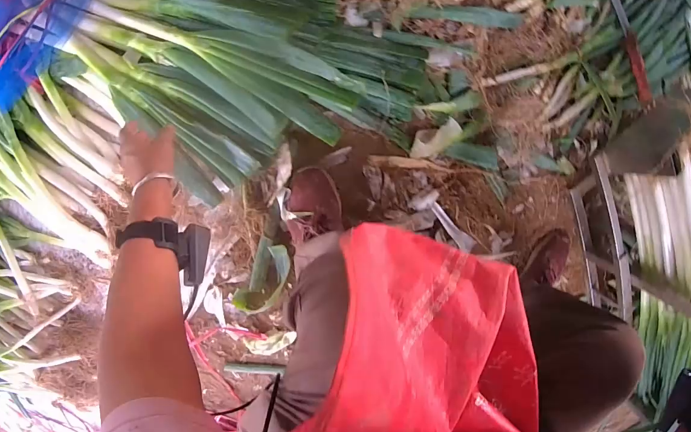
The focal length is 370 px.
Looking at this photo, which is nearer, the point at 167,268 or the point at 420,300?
the point at 420,300

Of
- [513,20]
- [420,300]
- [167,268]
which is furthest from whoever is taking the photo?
[513,20]

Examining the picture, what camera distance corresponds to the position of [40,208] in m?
0.612

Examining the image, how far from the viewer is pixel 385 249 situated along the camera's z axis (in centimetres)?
31.2

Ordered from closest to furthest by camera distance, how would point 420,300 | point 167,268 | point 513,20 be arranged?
point 420,300
point 167,268
point 513,20

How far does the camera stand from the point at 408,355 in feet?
0.894

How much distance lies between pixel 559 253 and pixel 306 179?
1.992ft

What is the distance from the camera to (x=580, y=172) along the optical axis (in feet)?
2.383

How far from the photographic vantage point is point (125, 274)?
0.944ft

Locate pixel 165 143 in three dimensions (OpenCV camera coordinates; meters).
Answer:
(-0.226, -0.088, 0.423)

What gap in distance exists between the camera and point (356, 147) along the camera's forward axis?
2.251ft

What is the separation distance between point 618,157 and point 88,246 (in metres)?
1.248

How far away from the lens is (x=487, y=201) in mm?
741

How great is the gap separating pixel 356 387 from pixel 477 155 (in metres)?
0.629

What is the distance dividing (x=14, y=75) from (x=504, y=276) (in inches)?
35.05

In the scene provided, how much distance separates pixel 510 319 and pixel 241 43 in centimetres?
54.6

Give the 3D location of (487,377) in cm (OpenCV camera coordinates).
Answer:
(17.3, 19.4, 39.1)

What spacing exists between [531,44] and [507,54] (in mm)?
73

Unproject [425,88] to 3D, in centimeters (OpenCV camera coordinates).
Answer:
(15.9, -23.6, 66.7)

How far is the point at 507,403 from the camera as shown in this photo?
37.1 cm

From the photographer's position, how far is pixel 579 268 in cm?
79.4
